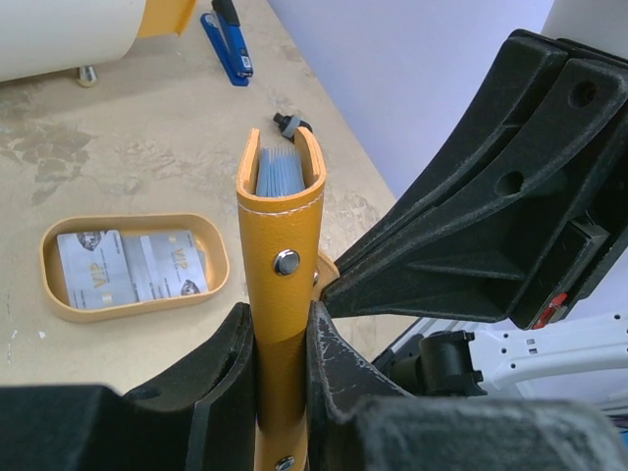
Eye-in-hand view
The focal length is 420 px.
Distance of pixel (410, 268) from the lens?
A) 33.2 centimetres B) 23.0 centimetres C) 15.9 centimetres D) 11.0 centimetres
C)
Tell me by how much pixel (485, 343) is farther from the camera than pixel (283, 179).
A) 74.7 centimetres B) 38.9 centimetres
B)
I want to know how far pixel (532, 114) is from the camera.
A) 9.2 centimetres B) 14.9 centimetres
B)
Let me know the depth of pixel (496, 38).
A) 64.8 centimetres B) 102.2 centimetres
A)
How far is pixel (283, 179) away from pixel (485, 343)?
A) 66.1 centimetres B) 32.3 centimetres C) 94.7 centimetres D) 46.2 centimetres
D)
What distance separates pixel (196, 212) from the camera?
A) 18.8 centimetres B) 26.9 centimetres C) 38.6 centimetres D) 55.3 centimetres
D)
Using depth, how far is pixel (68, 337) from pixel (532, 114)?
A) 19.7 centimetres B) 43.2 centimetres C) 207.8 centimetres D) 94.7 centimetres
B)
Distance of pixel (68, 337) from camera < 70 centimetres?
A) No B) Yes
B)
